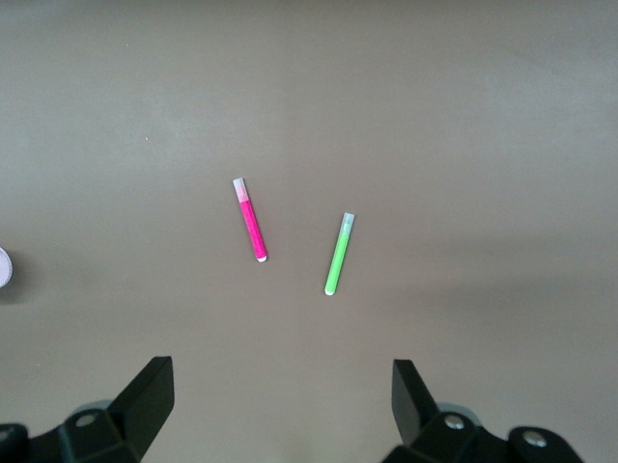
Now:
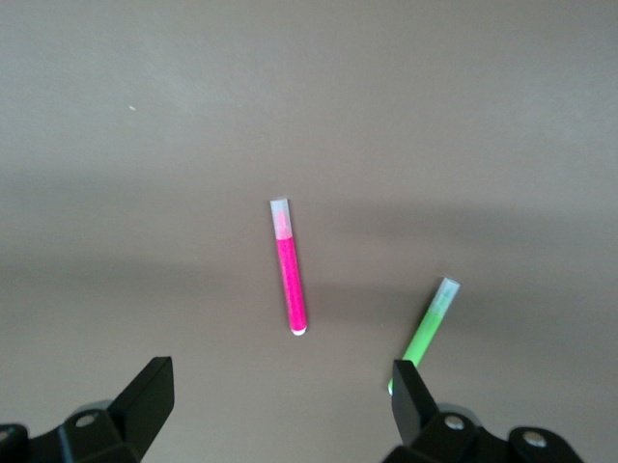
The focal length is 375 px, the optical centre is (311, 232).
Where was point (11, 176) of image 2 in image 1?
[80, 187]
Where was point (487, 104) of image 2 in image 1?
[348, 105]
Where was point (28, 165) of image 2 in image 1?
[90, 179]
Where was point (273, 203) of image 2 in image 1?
[234, 181]
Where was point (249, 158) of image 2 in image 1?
[217, 156]
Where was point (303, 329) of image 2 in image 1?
[264, 257]
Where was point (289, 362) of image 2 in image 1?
[259, 282]
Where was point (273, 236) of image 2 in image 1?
[237, 201]
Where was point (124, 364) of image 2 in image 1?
[157, 298]
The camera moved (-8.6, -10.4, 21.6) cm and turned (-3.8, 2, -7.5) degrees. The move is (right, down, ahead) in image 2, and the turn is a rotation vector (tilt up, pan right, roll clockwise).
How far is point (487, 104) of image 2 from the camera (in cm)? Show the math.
Same point in image 1: (348, 105)
Lens distortion: small
With the camera's turn undone = (348, 105) rotated by (3.8, -2, 7.5) degrees = (354, 82)
Parallax in x = 354 − 487 = -133 px
Pixels from centre = 354 − 311 = 43 px
Depth = (focal length × move right − pixels from centre × move ahead) / parallax = (375 × (-8.6) − 43 × 21.6) / (-133) = (-3225 − 928.8) / (-133) = -4153.8 / (-133) = 31.2 cm
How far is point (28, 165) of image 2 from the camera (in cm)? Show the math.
Same point in image 1: (90, 179)
Lens distortion: small
With the camera's turn undone = (90, 179) rotated by (3.8, -2, 7.5) degrees = (80, 122)
Parallax in x = 80 − 28 = 52 px
Pixels from centre = 80 − 311 = -231 px
Depth = (focal length × move right − pixels from centre × move ahead) / parallax = (375 × (-8.6) − (-231) × 21.6) / 52 = (-3225 − (-4989.6)) / 52 = 1764.6 / 52 = 33.9 cm
